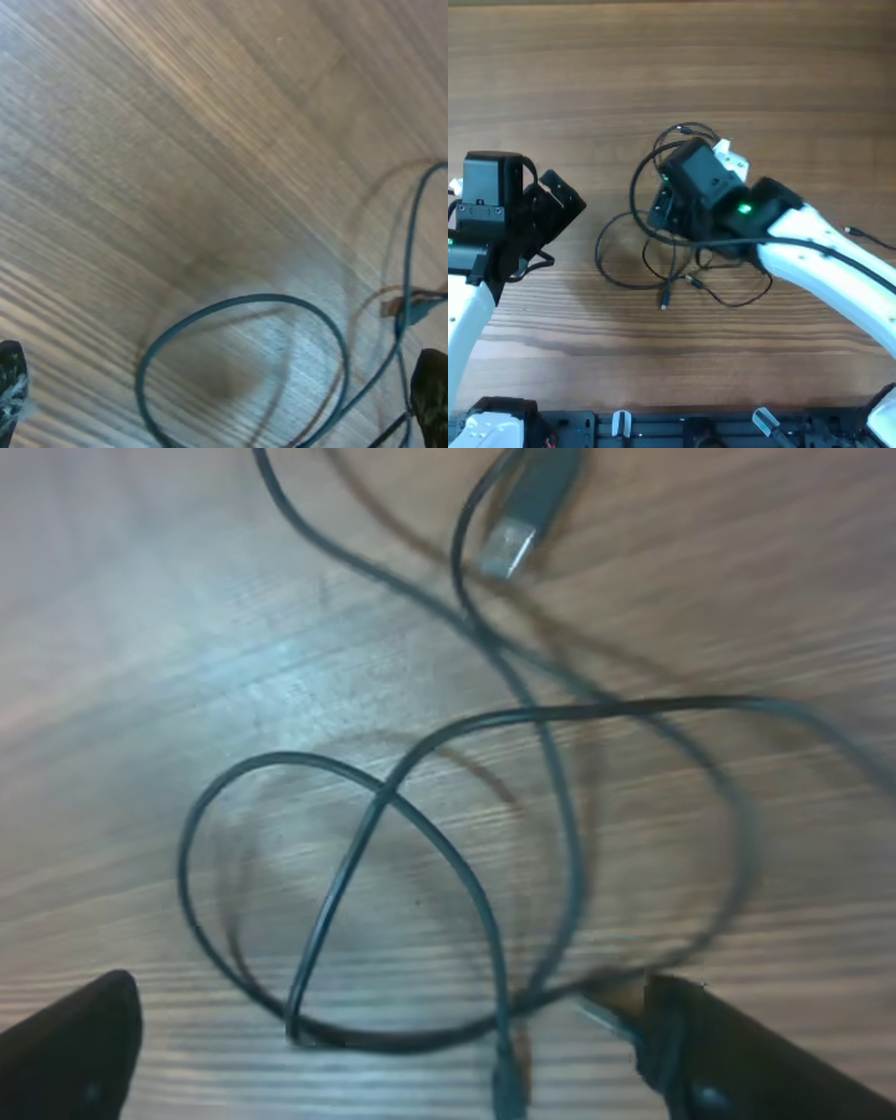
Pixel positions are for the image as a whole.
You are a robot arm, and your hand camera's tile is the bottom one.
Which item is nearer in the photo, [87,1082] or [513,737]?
[87,1082]

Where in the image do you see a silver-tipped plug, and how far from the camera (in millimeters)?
[527,515], 187 millimeters

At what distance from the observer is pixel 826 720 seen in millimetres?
175

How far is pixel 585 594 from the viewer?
0.186 meters

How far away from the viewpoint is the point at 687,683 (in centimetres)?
18.3

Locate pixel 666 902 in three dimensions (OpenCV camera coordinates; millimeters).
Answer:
(68, 37, 196)

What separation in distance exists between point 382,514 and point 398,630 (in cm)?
3.8

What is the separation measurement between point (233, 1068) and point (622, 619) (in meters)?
0.245

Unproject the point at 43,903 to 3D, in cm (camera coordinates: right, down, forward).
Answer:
(-20.1, 6.0, 28.4)

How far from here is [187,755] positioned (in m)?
0.241

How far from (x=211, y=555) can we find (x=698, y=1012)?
218 mm

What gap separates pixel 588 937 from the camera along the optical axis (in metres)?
0.206

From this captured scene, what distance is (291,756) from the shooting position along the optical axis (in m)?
0.226

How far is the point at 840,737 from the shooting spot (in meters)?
0.175

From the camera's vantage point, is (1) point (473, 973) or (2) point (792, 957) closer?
(2) point (792, 957)

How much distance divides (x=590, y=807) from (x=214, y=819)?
148 millimetres

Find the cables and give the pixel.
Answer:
(390, 790)

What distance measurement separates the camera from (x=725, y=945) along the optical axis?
0.635 feet
